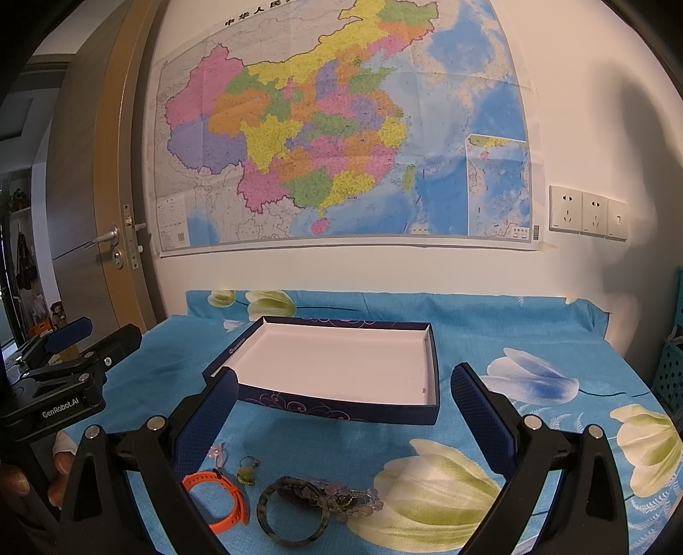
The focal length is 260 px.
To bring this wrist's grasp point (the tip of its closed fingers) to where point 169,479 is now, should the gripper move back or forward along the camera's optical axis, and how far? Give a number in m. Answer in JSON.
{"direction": "back", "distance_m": 0.089}

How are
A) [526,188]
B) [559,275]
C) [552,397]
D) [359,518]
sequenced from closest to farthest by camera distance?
[359,518]
[552,397]
[526,188]
[559,275]

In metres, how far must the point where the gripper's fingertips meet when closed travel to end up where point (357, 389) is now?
0.205

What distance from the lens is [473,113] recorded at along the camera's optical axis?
34.4cm

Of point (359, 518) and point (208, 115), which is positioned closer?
point (359, 518)

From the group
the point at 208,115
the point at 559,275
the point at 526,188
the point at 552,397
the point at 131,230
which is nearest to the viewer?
the point at 552,397

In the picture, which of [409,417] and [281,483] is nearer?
[281,483]

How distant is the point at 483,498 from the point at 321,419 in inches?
7.61

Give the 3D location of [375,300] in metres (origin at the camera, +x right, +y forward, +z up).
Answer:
(0.061, 0.496, -0.009)

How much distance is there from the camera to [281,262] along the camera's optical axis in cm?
53.8

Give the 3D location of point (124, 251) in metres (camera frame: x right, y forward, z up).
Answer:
(-0.543, 0.477, 0.110)

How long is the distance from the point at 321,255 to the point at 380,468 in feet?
1.306

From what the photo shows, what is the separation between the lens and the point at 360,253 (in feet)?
1.612

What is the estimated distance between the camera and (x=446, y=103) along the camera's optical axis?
34.9 cm

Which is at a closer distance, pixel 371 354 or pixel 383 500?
pixel 383 500

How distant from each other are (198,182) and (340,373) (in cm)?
53.8

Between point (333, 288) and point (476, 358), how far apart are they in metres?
0.304

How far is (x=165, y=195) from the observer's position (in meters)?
0.552

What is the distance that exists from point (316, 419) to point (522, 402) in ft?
0.825

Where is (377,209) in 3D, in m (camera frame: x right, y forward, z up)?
(0.063, 0.454, 0.155)

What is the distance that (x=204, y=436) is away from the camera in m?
0.070

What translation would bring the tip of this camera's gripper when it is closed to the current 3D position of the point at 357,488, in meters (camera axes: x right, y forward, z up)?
(0.012, 0.057, -0.134)

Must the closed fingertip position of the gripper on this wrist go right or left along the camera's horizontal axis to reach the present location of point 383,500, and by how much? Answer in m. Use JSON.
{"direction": "right", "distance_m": 0.034}

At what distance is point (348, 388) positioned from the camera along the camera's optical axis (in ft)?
1.047

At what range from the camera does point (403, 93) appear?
359 mm

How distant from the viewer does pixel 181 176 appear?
1.712 feet

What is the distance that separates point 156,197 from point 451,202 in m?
0.741
